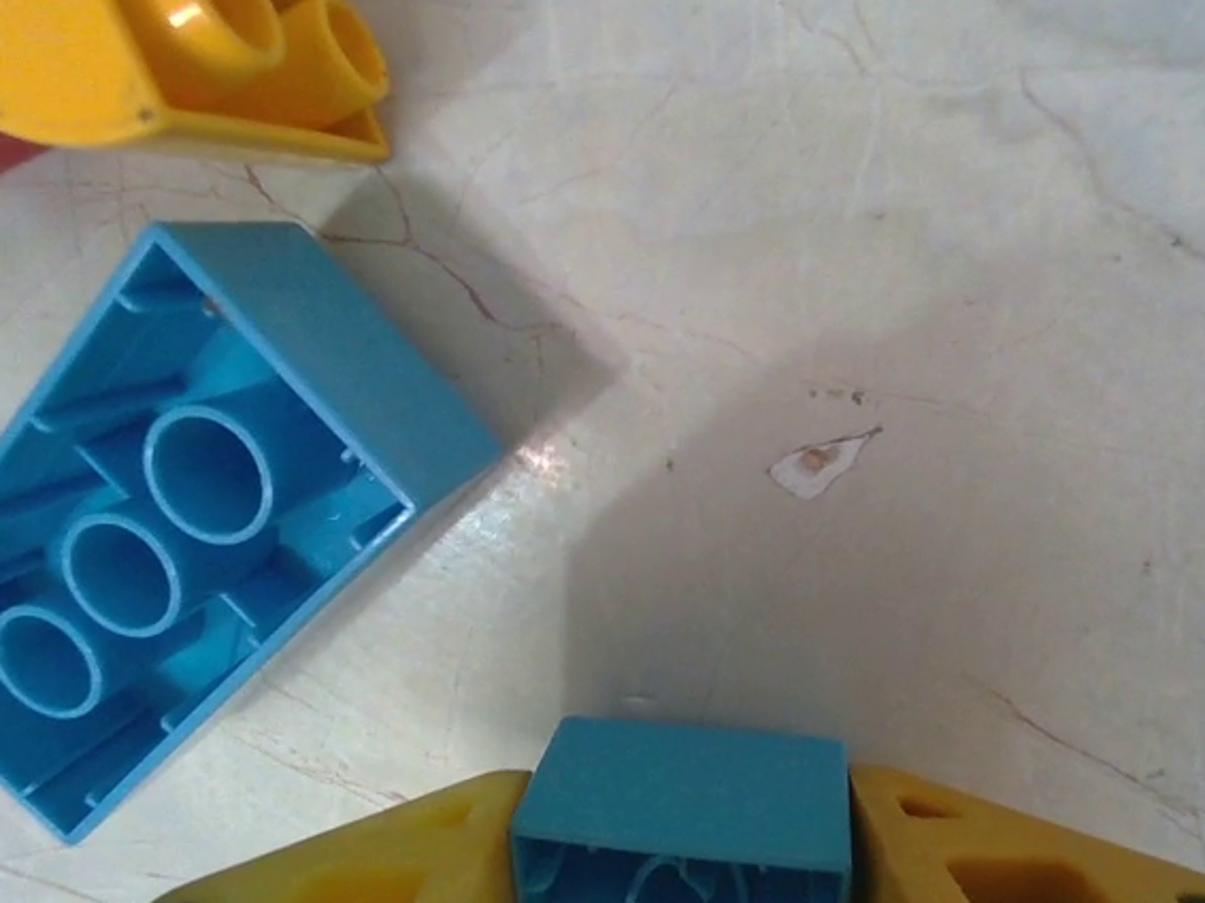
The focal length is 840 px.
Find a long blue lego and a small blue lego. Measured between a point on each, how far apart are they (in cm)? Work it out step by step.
Long blue lego: at (192, 605), depth ≈ 8.3 cm
Small blue lego: at (682, 850), depth ≈ 7.7 cm
Offset across the image ≈ 5.3 cm
Depth offset = 8.3 − 7.7 = 0.6 cm
Straight-line distance = √(offset across the image² + depth offset²) = √(5.3² + 0.6²) = 5.3 cm
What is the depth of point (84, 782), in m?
0.094
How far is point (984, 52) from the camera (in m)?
0.072
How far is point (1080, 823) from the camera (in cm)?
9.4
